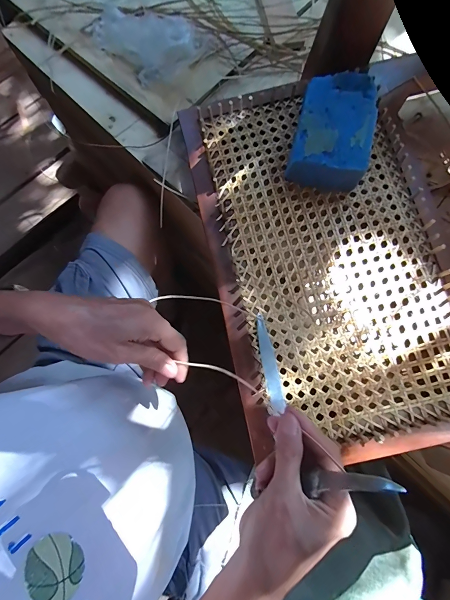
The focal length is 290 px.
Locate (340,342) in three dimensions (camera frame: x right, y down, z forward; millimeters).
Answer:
(138, 51, 347)

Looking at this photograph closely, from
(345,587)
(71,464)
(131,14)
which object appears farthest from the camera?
(131,14)

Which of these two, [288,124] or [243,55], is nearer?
[288,124]

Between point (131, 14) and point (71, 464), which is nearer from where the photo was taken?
point (71, 464)

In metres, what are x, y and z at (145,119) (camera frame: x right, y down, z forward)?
(-0.130, -0.296, 0.474)

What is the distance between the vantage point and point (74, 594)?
18.1 cm

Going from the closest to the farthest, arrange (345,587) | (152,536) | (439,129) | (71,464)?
(71,464) < (152,536) < (345,587) < (439,129)

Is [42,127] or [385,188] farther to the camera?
[42,127]

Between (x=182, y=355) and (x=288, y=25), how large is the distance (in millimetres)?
587

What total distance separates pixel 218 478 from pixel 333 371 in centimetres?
27.3

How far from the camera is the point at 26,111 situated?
1104mm

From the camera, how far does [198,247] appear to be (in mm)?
589

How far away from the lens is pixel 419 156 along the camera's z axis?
47.2 cm

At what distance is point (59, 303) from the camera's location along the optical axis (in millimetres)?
250

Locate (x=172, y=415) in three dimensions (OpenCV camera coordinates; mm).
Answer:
(-77, 171, 427)

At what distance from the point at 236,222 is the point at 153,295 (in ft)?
0.846

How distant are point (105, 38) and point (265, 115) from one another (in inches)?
11.64

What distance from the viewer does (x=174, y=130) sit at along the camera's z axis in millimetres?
455

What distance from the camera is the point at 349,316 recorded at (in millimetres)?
353

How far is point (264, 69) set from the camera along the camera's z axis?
0.491 m

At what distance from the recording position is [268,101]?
16.50 inches

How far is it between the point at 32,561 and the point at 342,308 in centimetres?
35.0

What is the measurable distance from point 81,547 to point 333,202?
1.414ft
